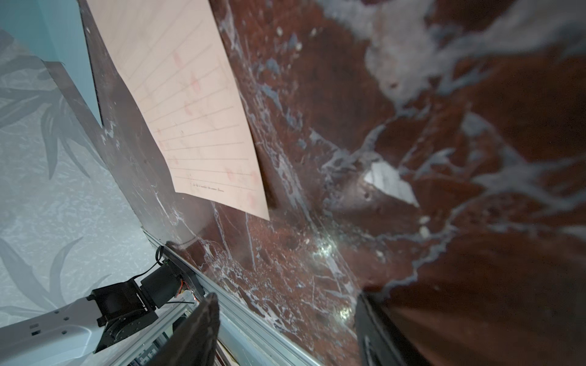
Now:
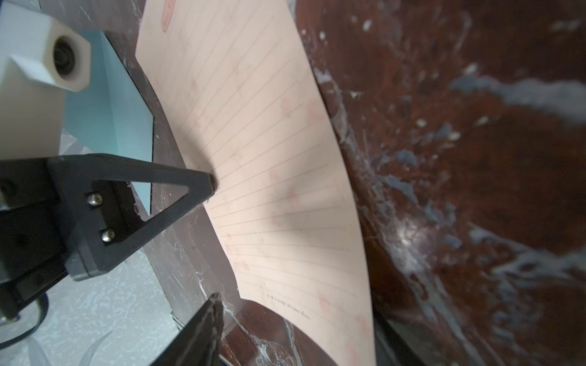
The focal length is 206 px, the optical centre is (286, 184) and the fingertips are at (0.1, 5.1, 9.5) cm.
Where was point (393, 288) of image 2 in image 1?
[274, 185]
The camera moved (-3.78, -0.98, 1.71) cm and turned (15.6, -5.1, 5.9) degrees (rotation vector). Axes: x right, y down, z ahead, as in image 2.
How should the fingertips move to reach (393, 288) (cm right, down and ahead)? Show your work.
In image 1: (274, 185)
Lens distortion: small
Corrected for the turn = (274, 185) rotated by (-15.6, 5.1, -5.9) degrees = (295, 243)
Disparity in x = 295 − 393 = -98 px
Pixels from centre = 295 − 286 = 9 px
Depth = (focal length × move right − pixels from centre × move ahead) ÷ disparity = (206 × (-3.78) − 9 × 1.71) ÷ (-98) = (-778.68 − 15.39) ÷ (-98) = -794.07 ÷ (-98) = 8.1 cm
Right of the camera ≈ 4.2 cm
Down from the camera ≈ 3.8 cm
From the fingertips = (right, down, depth) − fingertips = (4.2, 3.8, 8.1) − (0.1, 5.1, 9.5) = (4.1, -1.3, -1.4) cm
If I closed now, would that point be between the fingertips? maybe
